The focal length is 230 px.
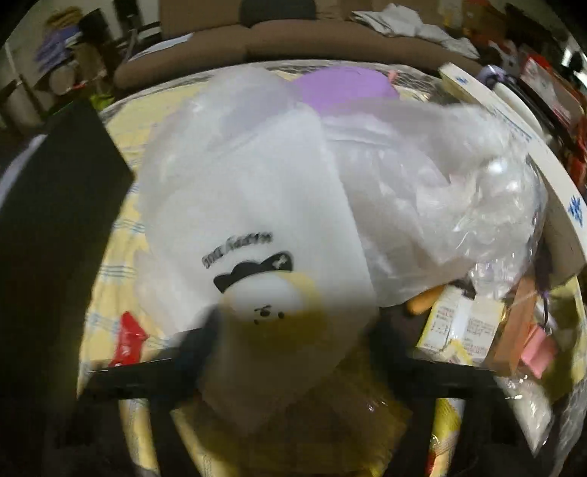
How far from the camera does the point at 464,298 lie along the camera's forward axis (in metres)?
0.120

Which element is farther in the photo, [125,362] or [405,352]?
[125,362]

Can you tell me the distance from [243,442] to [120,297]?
15.2 cm

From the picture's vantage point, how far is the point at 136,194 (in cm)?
21.3

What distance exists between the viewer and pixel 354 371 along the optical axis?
12.7 centimetres

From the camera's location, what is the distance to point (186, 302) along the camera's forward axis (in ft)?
0.401

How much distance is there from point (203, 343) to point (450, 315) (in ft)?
0.460

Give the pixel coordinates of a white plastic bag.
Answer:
(259, 206)

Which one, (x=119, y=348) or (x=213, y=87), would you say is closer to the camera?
(x=119, y=348)

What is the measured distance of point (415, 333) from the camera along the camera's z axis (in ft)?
0.396

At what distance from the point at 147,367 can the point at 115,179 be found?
0.217m

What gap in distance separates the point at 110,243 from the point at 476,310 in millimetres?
318

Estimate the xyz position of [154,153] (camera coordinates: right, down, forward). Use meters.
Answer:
(-0.114, -0.070, 0.159)

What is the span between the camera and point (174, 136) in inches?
6.10

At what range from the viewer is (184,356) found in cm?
7.0

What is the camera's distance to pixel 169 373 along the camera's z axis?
6.0cm

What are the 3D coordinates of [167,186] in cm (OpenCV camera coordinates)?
(-8.3, -3.5, 13.6)

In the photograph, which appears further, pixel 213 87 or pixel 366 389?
pixel 213 87
